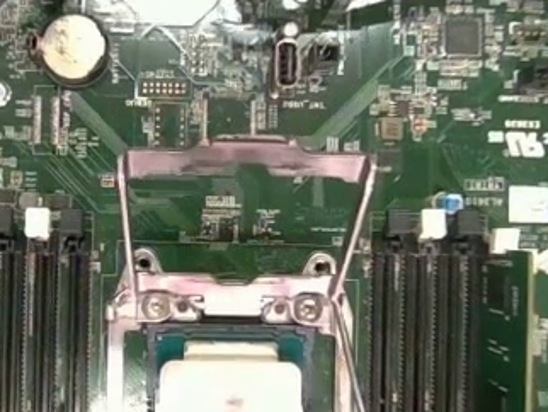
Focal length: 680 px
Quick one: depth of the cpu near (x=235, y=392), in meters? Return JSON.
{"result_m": 0.203}

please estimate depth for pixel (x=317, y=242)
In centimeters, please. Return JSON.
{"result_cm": 21.5}

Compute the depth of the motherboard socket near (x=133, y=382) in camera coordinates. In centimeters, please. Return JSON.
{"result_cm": 20.6}

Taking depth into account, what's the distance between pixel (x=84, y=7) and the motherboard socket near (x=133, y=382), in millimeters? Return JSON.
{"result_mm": 119}

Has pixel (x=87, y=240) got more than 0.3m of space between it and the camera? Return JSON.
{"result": false}

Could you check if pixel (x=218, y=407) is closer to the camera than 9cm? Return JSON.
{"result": false}

